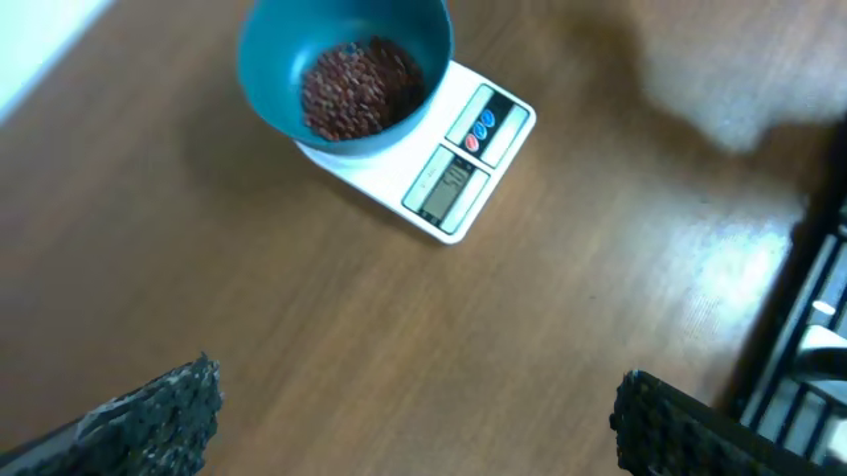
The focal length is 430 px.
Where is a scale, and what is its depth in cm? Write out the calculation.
Pixel: (430, 177)
Edges: (375, 199), (459, 64)
Size in the image = sqrt((459 - 375)^2 + (199 - 64)^2) = 159 px
Actual size: about 15.5 cm
Distance = focal length * actual size / size in the image = 430 * 15.5 / 159 = 41.9 cm
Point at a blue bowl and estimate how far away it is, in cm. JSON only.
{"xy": [293, 28], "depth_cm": 37.5}
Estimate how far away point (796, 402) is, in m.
0.334
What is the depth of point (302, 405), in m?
0.369
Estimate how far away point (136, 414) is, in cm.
6.9
